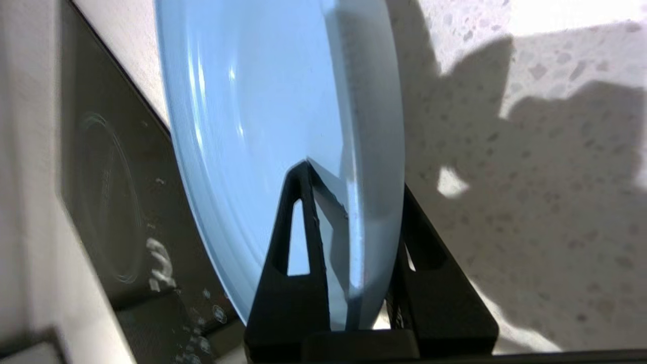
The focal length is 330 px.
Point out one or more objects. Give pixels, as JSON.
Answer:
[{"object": "speckled worktop", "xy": [530, 167]}, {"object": "light-blue plate", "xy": [263, 101]}]

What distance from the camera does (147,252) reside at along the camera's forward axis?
14.84 inches

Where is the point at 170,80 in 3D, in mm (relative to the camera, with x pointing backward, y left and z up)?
(-221, 100, 69)

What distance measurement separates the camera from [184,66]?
21.8 centimetres

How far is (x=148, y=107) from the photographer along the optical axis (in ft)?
1.033

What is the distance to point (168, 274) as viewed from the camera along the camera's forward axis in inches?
13.71

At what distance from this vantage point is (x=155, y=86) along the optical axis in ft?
0.982

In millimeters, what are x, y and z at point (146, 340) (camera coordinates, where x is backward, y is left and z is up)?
(-426, 223, -200)

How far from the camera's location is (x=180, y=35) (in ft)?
0.693

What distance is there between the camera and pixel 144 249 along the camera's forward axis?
383 mm

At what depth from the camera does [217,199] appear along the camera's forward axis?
0.223m
